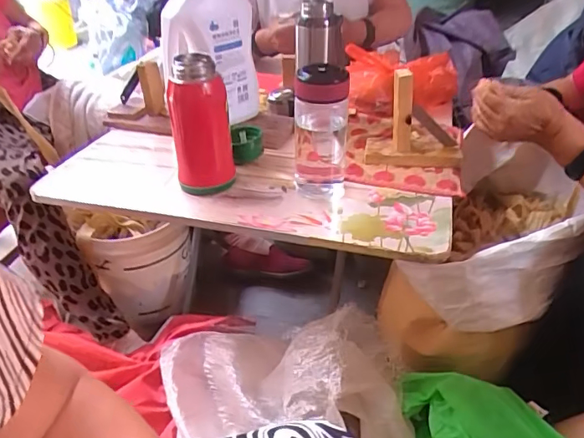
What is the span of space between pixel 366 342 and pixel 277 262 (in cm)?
54.2

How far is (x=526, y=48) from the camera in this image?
168.6 centimetres

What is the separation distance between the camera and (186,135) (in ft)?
2.163

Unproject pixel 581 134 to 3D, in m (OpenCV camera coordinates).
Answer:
(0.361, -0.106, 0.589)

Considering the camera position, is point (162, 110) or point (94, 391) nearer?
point (94, 391)

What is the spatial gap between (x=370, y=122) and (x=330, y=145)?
5.56 inches

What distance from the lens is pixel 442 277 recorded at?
65.7cm

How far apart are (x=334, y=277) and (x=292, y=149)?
20.22 inches

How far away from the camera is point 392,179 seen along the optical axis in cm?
71.3

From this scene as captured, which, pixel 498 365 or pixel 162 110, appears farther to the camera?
pixel 162 110

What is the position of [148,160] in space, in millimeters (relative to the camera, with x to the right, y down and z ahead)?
(-252, -103, 828)

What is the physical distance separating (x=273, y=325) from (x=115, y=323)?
13.41 inches

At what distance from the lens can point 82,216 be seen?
1.144m

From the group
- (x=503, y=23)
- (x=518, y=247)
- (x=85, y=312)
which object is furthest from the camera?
(x=503, y=23)

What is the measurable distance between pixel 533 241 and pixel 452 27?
40.11 inches

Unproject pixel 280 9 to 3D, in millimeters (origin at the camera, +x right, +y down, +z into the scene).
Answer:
(-34, -632, 1424)

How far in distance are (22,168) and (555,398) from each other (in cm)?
99.6

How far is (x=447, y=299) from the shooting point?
673 mm

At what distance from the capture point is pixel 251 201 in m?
0.680

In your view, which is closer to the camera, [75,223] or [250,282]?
[75,223]

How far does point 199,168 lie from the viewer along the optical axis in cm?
68.8

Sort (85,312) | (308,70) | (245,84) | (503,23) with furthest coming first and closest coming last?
(503,23) > (85,312) > (245,84) > (308,70)

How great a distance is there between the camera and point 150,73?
89.5cm
